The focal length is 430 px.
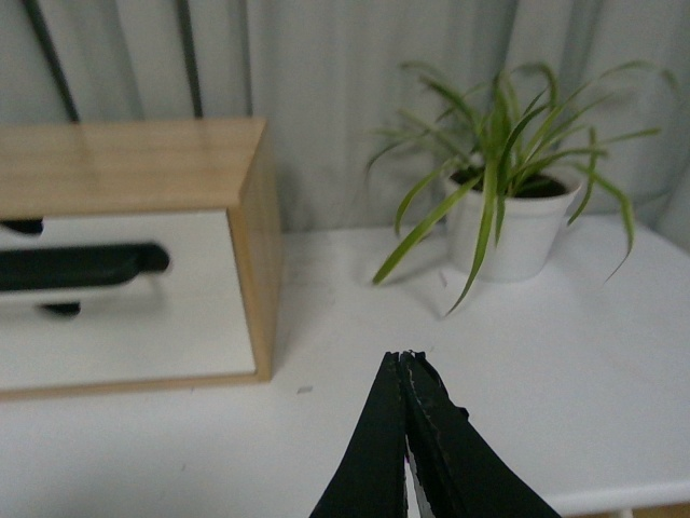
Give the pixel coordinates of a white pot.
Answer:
(508,227)

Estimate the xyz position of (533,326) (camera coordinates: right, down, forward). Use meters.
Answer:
(0.223, 0.074, 0.509)

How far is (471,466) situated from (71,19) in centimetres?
64.2

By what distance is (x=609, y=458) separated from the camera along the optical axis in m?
0.362

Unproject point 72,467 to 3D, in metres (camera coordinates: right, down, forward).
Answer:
(-0.234, 0.175, 0.364)

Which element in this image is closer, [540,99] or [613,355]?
[613,355]

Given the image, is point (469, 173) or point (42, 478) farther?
point (469, 173)

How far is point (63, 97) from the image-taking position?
55.9 cm

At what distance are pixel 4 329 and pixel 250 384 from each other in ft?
0.737

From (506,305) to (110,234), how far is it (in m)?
0.448

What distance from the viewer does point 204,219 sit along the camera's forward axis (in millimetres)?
336

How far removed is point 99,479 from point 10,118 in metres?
0.481

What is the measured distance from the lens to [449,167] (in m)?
0.602

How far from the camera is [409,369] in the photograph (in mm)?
91

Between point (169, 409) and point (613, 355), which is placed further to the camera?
point (613, 355)

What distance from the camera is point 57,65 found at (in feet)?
1.781

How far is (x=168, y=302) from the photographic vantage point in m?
0.376

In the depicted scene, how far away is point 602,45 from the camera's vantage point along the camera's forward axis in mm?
566
